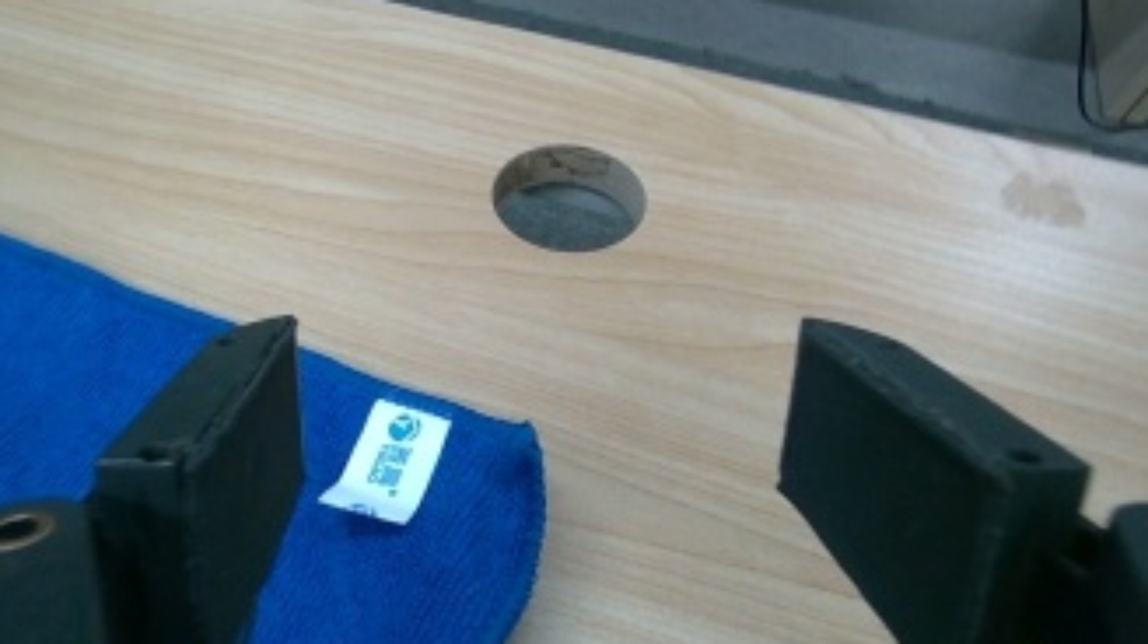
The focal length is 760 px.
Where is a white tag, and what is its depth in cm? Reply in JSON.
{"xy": [379, 488], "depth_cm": 18.3}
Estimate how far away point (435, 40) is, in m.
0.303
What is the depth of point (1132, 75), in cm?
113.7
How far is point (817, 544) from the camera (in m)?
0.179
